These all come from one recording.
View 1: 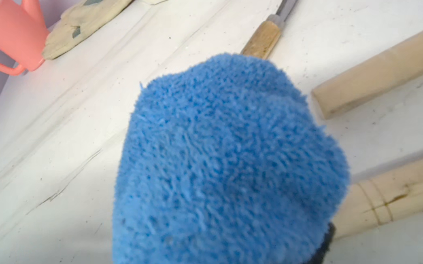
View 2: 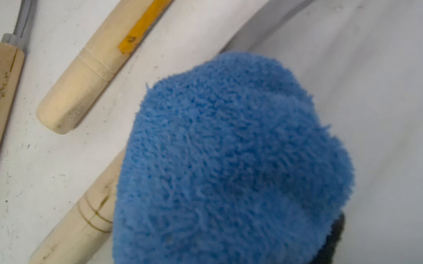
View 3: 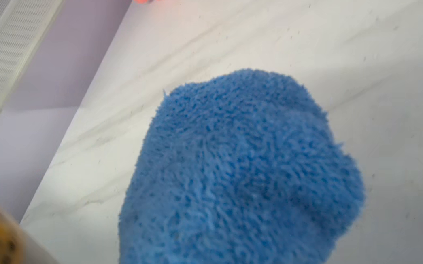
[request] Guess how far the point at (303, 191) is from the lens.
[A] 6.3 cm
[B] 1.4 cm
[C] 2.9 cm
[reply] [A]
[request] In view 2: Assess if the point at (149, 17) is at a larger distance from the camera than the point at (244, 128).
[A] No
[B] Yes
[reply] [B]
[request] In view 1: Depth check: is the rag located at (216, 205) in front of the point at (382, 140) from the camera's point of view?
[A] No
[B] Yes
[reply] [B]
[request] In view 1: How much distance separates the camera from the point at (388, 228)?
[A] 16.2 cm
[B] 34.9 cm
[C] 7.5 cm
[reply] [A]
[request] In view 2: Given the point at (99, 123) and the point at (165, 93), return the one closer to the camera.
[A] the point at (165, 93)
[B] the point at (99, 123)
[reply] [A]
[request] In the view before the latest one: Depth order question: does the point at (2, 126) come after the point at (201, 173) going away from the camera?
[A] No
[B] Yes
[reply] [B]
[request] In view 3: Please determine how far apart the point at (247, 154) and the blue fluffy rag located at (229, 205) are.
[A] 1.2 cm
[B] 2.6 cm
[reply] [A]
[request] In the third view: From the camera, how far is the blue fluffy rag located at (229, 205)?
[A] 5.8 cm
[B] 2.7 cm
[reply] [A]
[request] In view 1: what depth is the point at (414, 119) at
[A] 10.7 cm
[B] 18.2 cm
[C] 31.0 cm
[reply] [B]
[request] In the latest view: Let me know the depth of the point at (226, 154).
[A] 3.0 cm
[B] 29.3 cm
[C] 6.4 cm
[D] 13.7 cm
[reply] [C]
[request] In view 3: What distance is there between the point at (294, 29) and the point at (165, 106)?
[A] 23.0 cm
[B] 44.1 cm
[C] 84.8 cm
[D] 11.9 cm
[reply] [A]
